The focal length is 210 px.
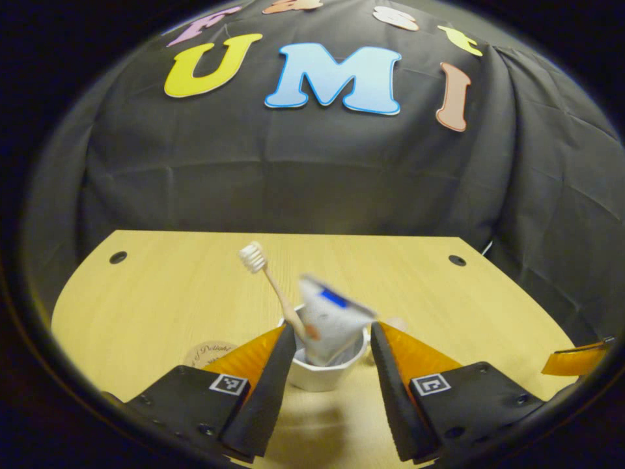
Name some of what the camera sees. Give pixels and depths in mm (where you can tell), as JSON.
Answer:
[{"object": "coaster", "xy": [206, 355], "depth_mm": 213}, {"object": "toothbrush", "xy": [271, 281]}, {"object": "bench", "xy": [193, 286], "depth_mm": 332}, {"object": "white cup", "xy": [327, 373], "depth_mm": 139}]

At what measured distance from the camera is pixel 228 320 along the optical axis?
280 millimetres

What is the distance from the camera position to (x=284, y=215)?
62.9 centimetres

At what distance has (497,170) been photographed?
0.606 m

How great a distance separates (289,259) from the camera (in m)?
0.450

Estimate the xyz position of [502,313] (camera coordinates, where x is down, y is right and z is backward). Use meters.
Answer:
(0.201, 0.415, -0.283)

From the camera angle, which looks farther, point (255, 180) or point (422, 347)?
point (255, 180)

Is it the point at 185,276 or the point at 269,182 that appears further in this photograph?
the point at 269,182

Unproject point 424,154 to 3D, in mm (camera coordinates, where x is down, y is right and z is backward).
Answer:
(-307, 364, -575)

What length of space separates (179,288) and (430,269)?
0.560 m

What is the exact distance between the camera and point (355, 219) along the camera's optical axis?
0.657 m

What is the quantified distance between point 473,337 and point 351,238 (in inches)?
16.54

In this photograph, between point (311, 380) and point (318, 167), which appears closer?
point (311, 380)

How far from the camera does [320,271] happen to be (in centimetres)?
42.2

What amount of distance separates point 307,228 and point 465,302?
503mm

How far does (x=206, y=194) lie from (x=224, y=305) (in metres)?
0.418

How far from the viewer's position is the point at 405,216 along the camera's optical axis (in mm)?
671

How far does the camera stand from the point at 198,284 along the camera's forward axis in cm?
34.1
